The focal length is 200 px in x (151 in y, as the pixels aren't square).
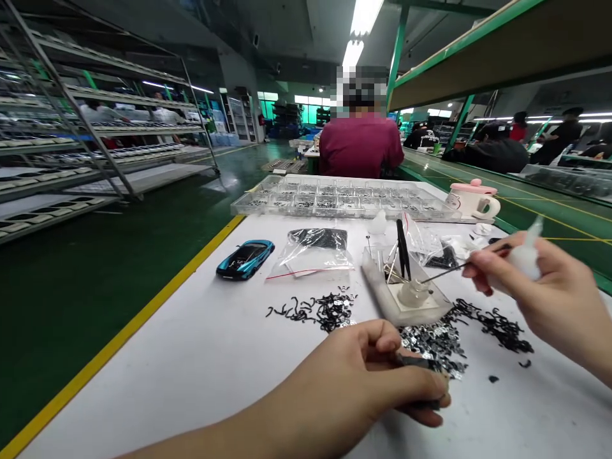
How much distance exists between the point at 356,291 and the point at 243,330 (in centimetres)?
13.5

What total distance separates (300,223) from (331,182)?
0.311 metres

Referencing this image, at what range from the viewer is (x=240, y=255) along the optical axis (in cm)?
30.8

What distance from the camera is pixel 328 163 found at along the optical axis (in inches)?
43.36

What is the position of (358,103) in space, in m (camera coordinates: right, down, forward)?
(0.328, -1.030, 1.203)

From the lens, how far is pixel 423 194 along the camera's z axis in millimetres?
571

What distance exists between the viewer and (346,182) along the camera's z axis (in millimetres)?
673

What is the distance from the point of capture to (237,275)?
0.920 ft

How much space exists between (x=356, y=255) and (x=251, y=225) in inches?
9.26

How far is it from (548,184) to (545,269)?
136.7 centimetres

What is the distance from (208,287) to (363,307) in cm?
19.6

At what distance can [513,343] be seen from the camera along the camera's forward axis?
177 millimetres

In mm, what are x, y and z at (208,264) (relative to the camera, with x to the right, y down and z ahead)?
(-135, 66, 325)

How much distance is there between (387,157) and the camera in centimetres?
111.6

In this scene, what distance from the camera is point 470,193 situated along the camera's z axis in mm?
423

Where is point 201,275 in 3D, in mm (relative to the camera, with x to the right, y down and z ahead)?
(-134, 80, 302)

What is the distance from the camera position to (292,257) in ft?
1.063
